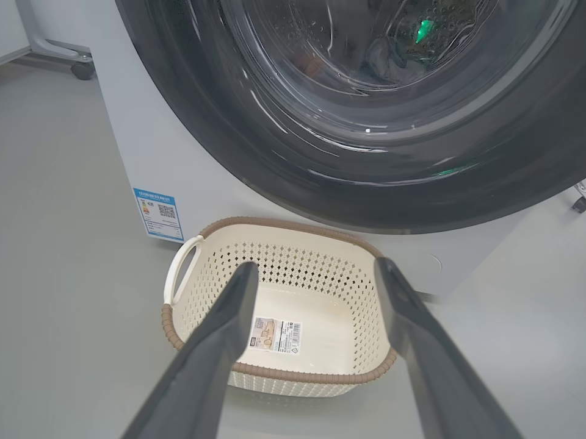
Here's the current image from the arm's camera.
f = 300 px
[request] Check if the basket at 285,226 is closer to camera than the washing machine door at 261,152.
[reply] no
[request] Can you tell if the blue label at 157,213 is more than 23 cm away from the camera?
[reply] yes
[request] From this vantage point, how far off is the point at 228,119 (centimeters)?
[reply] 34.1
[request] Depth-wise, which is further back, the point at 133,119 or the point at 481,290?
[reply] point at 481,290
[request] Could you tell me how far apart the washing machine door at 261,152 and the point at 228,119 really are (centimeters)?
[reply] 5.1
